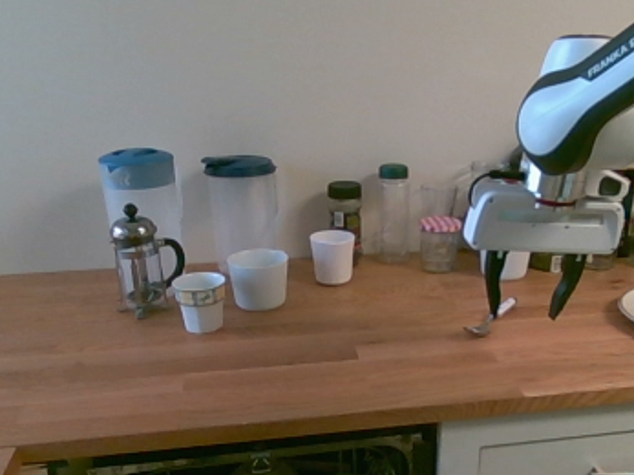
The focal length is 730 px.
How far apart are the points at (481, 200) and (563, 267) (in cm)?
15.8
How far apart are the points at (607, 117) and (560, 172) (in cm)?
7.4
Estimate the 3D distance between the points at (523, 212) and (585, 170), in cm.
14.7
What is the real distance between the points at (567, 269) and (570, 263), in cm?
0.8
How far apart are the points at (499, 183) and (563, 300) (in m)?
0.19
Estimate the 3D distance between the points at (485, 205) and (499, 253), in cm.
7.1
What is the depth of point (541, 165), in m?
0.74
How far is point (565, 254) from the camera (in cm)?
94.9
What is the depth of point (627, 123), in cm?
72.8
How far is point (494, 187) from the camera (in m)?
0.89
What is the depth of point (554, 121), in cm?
70.8
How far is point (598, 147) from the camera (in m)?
0.72
